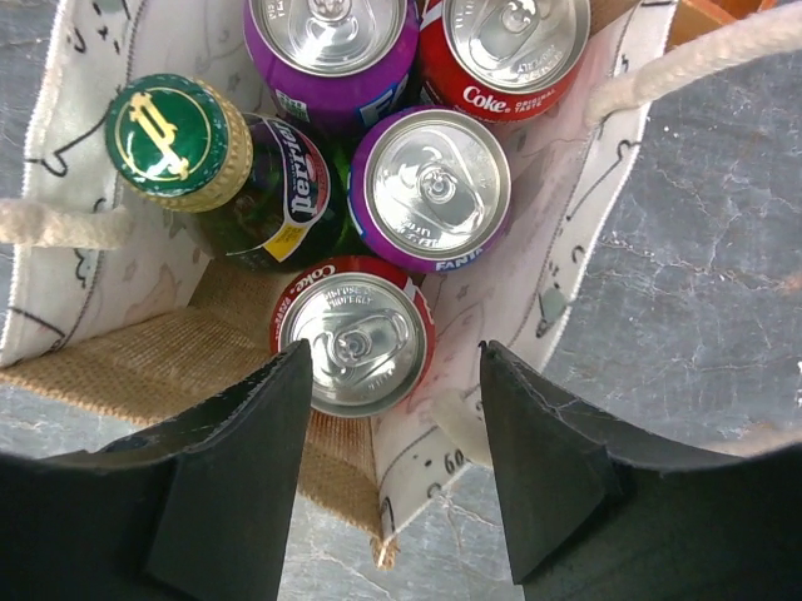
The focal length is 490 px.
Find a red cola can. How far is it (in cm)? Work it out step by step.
Position in the image: (499, 61)
Endpoints: (420, 61), (579, 61)
Size in pixels = 579 - 420 = 159 px
Real size ≈ 5.8 cm
Distance from the camera = focal length × real size / size in pixels = 490 × 5.8 / 159 = 17.9 cm
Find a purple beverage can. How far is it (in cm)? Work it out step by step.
Position in the image: (430, 184)
Endpoints: (429, 107), (429, 272)
Size in pixels = 272 - 107 = 165 px
Real size ≈ 5.9 cm
Distance from the camera = focal length × real size / size in pixels = 490 × 5.9 / 165 = 17.5 cm
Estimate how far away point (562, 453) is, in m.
0.078
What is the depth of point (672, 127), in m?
0.300
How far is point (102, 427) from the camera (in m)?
0.281
